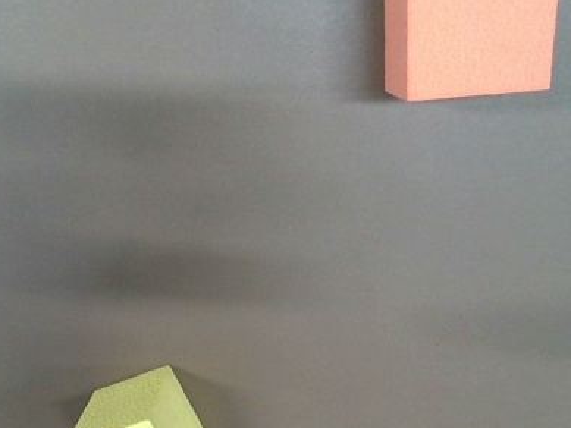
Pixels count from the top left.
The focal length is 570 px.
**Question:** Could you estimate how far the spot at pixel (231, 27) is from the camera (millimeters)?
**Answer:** I'd estimate 309 mm.

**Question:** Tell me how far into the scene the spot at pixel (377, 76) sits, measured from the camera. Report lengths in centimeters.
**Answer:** 31.6 cm or so.

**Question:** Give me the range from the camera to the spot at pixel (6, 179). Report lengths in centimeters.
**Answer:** 33.3 cm, roughly.

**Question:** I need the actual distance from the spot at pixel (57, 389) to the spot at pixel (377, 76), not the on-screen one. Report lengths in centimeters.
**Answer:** I'd say 29.1 cm.

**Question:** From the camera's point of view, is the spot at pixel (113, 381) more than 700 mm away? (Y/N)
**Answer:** N

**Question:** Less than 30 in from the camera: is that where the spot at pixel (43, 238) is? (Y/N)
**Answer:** Y

